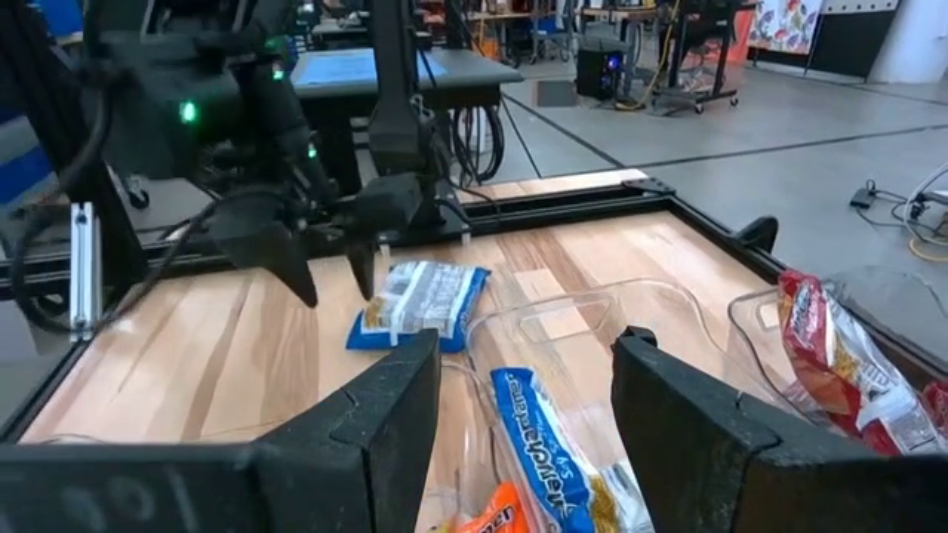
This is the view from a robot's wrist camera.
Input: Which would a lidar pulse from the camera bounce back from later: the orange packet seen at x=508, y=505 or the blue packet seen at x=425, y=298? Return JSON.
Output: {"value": "the blue packet"}
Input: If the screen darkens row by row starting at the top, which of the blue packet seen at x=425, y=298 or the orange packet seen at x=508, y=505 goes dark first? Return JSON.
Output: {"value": "the blue packet"}
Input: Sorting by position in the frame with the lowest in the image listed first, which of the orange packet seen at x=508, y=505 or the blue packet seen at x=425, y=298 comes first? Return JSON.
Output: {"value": "the orange packet"}
